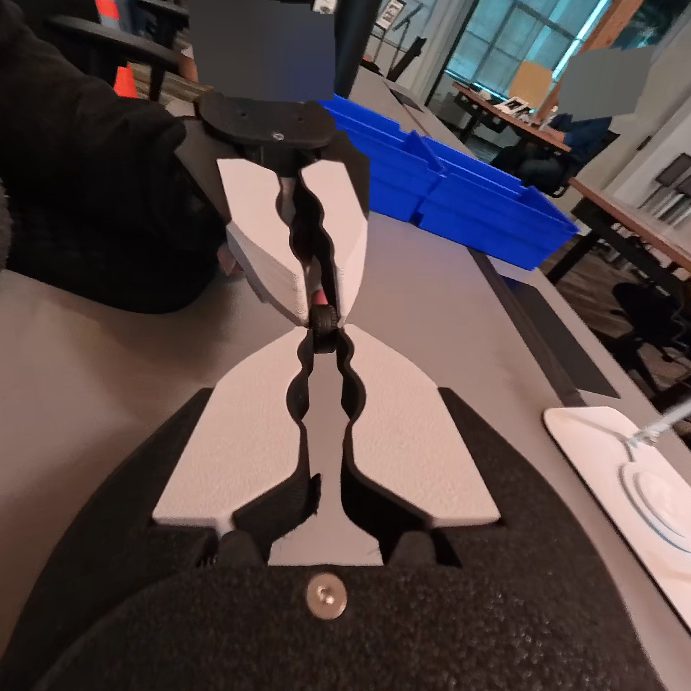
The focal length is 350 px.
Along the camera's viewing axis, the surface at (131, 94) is 153.2 centimetres out.
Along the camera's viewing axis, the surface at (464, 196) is 58.9 centimetres out.
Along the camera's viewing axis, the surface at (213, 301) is 30.4 centimetres out.
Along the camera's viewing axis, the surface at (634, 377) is 240.4 centimetres out.
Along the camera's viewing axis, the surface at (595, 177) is 478.2 centimetres out.
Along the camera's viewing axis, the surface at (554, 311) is 61.7 centimetres out.
